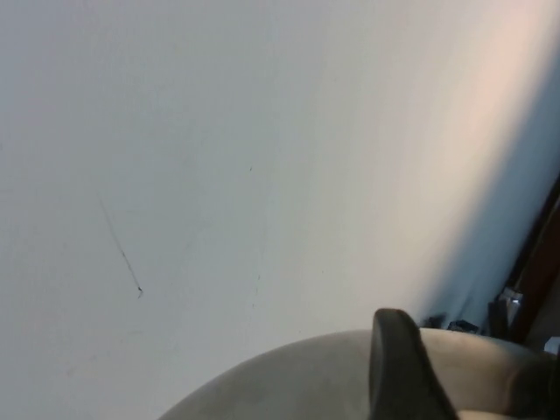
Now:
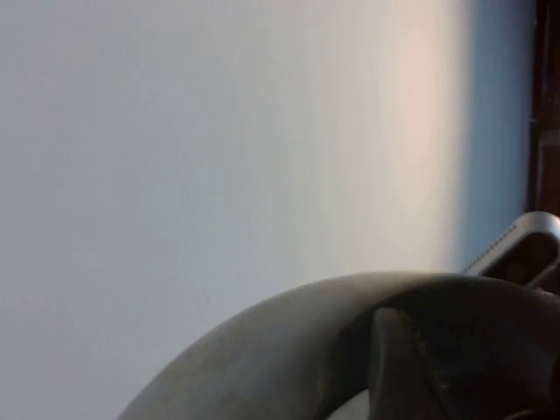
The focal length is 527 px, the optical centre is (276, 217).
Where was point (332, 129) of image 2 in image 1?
[429, 47]
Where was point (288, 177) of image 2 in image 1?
[374, 76]
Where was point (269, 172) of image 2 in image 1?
[359, 63]
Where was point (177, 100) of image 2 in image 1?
out of view
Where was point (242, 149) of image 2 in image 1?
[346, 27]
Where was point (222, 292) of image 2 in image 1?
[276, 163]
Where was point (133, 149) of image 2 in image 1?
out of view
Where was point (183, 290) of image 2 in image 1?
[245, 144]
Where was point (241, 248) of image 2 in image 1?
[307, 129]
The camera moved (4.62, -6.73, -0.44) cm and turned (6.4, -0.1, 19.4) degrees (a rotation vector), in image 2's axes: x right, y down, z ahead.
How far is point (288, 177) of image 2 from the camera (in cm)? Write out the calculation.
Match in image 1: (374, 76)
Lens distortion: small
Corrected for the turn = (374, 76) rotated by (-6.4, 0.1, -19.4) degrees = (331, 113)
Shift in y = 113 - 177 = -64 px
Pixels from centre = 113 - 217 = -104 px
Depth = (focal length · move down - pixels from centre · move ahead) / shift = (527 · (-6.73) - (-104) · (-0.44)) / (-64) = (-3546.71 - 45.76) / (-64) = -3592.47 / (-64) = 56.1 cm
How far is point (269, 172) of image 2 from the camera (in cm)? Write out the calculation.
Match in image 1: (359, 63)
Lens distortion: small
Corrected for the turn = (359, 63) rotated by (-6.4, 0.1, -19.4) degrees = (313, 106)
Shift in y = 106 - 172 = -66 px
Pixels from centre = 106 - 217 = -111 px
Depth = (focal length · move down - pixels from centre · move ahead) / shift = (527 · (-6.73) - (-111) · (-0.44)) / (-66) = (-3546.71 - 48.84) / (-66) = -3595.55 / (-66) = 54.5 cm
